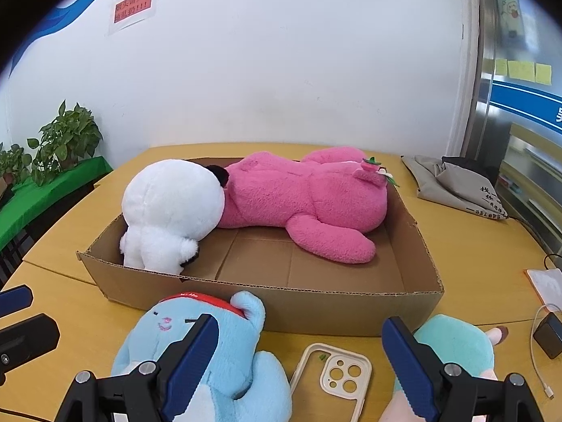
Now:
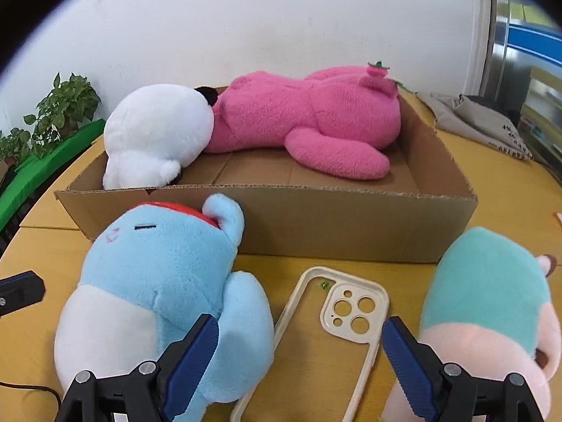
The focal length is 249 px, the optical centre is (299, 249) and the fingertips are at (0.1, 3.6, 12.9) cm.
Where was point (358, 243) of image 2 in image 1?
[348, 324]
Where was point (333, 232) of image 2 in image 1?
[330, 319]
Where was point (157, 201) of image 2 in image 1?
[194, 293]
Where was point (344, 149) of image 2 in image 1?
[337, 238]
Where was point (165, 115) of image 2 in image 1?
[184, 199]
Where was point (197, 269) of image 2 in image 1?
[235, 354]
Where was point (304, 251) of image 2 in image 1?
[306, 330]
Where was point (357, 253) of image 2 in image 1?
[348, 331]
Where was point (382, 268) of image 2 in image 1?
[367, 341]
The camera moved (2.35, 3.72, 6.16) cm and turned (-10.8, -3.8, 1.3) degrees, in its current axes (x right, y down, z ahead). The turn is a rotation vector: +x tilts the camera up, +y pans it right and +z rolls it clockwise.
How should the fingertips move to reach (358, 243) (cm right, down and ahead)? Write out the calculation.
Same point in image 1: (348, 324)
Lens distortion: too large to triangulate
Depth by eye ≈ 20.4 cm
Right of the camera = (x - centre x) × depth / focal length = (358 - 299) × 20.4 / 249 = 4.8 cm
Down from the camera = (y - centre y) × depth / focal length = (243 - 249) × 20.4 / 249 = -0.5 cm
From the fingertips = (right, down, depth) - fingertips = (4.8, -0.5, 20.4) - (0.1, 3.6, 12.9) = (4.7, -4.1, 7.5) cm
If I closed now, would that point be between the fingertips? no
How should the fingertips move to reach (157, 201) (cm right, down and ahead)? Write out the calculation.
Same point in image 1: (194, 293)
Lens distortion: too large to triangulate
Depth by eye ≈ 18.0 cm
Right of the camera ≈ -11.8 cm
Down from the camera ≈ -4.0 cm
From the fingertips = (right, down, depth) - fingertips = (-11.8, -4.0, 18.0) - (0.1, 3.6, 12.9) = (-11.9, -7.6, 5.1) cm
If I closed now, would that point be between the fingertips? no
